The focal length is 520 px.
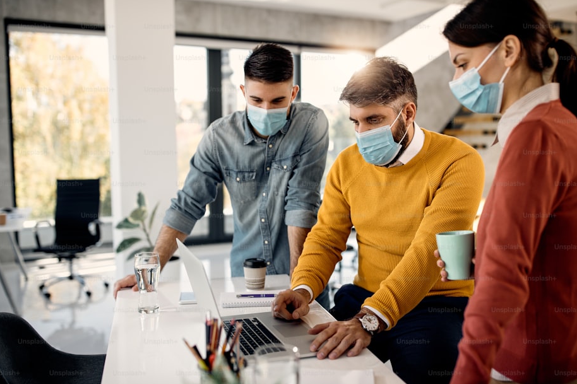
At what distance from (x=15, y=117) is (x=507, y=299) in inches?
251

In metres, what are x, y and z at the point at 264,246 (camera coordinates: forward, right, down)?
(2.26, -0.10, 0.23)

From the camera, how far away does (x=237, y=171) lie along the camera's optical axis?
2.27m

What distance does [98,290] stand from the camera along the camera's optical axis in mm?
5018

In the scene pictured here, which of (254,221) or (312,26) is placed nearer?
(254,221)

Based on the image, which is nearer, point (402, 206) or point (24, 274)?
point (402, 206)

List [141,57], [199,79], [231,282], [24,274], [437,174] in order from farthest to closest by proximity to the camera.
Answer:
1. [199,79]
2. [24,274]
3. [141,57]
4. [231,282]
5. [437,174]

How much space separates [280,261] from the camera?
2299 mm

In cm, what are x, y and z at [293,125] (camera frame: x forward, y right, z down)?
(225, 2, -28)

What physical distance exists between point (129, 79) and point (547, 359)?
400cm

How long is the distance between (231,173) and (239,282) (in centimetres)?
49

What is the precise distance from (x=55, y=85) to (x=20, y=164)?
41.0 inches

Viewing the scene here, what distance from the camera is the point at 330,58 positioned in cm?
780

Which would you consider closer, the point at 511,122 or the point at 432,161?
the point at 511,122

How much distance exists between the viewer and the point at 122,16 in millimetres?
4312

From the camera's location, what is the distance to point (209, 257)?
21.5 feet

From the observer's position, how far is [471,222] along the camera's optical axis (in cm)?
167

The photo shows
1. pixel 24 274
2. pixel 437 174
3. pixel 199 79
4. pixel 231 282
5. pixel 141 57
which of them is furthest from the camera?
pixel 199 79

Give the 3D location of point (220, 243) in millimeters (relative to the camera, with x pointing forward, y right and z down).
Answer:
(7318, -957, 723)

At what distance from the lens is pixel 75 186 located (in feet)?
16.8

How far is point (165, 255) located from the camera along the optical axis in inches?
84.4

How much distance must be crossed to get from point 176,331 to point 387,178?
857mm

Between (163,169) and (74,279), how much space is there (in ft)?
4.86
